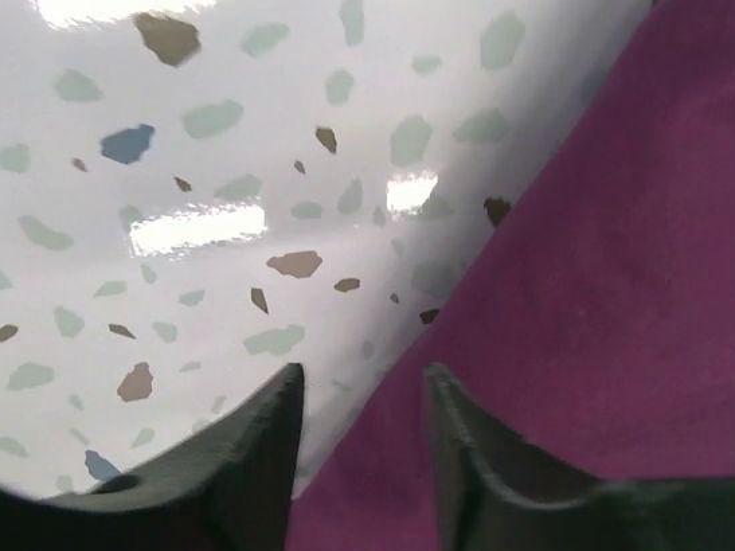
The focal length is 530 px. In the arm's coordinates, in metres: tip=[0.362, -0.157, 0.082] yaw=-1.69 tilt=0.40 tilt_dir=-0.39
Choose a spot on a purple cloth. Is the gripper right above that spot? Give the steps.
Purple cloth: pixel (632, 320)
Where the gripper would land: (352, 268)
Error right in the picture ≈ 0.087 m
Error up in the picture ≈ 0.002 m
Picture right, in the arm's axes = (cos(yaw), sin(yaw)) = (cos(-1.69), sin(-1.69)) = (-0.119, -0.993)
Picture up, in the arm's axes = (-sin(yaw), cos(yaw)) = (0.993, -0.119)
Move = error right × picture right + error up × picture up = 0.087 × (-0.119, -0.993) + 0.002 × (0.993, -0.119) = (-0.008, -0.087) m
Target = tip + move = (0.362, -0.157) + (-0.008, -0.087) = (0.354, -0.244) m
Length of the move = √((-0.008)² + (-0.087)²) = 0.087 m
Lined up (within 0.02 m)? 0.087 ≥ 0.02, so no
